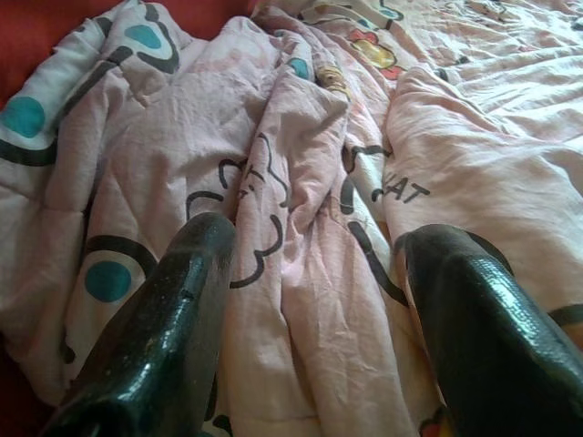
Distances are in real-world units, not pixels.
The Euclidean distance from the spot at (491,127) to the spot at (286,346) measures twenty-eight centimetres.
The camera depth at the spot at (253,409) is twenty-three centimetres.
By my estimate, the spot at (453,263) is seven centimetres from the camera.
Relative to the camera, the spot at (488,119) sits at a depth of thirty-six centimetres.
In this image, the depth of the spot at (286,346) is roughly twenty-four centimetres.
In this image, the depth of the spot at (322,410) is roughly twenty-three centimetres.
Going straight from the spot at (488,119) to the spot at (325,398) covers thirty centimetres.
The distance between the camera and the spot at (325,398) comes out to twenty-three centimetres.
